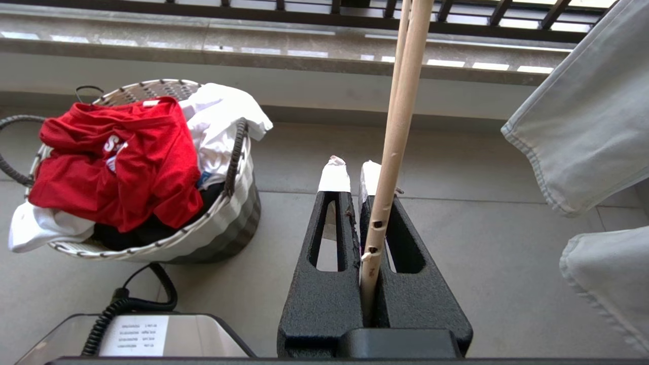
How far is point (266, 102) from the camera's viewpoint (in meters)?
0.943

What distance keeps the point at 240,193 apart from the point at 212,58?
0.391 metres

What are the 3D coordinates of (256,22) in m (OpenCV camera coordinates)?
(-0.170, -0.394, 0.814)

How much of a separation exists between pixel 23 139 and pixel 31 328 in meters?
0.543

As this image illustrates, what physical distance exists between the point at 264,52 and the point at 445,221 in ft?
2.131

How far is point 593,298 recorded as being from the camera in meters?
0.414

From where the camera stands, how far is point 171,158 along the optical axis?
1.692 feet

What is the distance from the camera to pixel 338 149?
3.260 ft

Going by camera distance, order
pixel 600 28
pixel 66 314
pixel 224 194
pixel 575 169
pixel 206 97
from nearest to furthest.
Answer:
1. pixel 600 28
2. pixel 575 169
3. pixel 224 194
4. pixel 206 97
5. pixel 66 314

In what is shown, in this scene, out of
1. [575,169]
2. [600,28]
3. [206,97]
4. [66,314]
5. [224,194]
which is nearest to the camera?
[600,28]

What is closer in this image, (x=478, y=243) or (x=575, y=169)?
(x=575, y=169)

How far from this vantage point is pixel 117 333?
53.9 cm

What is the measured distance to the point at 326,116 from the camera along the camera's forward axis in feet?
3.241

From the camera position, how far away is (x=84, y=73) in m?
0.860

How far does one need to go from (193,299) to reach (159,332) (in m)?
0.266

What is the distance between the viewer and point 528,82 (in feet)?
2.722

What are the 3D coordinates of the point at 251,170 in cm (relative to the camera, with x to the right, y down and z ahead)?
(-14.9, -2.3, 66.4)

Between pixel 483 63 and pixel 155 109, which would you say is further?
pixel 483 63

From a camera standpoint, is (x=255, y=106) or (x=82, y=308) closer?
(x=255, y=106)

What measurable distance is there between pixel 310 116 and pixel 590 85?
2.288 ft

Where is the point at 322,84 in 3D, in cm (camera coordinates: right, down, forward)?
(-0.8, -25.8, 87.7)

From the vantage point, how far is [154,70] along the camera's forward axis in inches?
33.13

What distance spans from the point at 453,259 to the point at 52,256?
1.038 meters
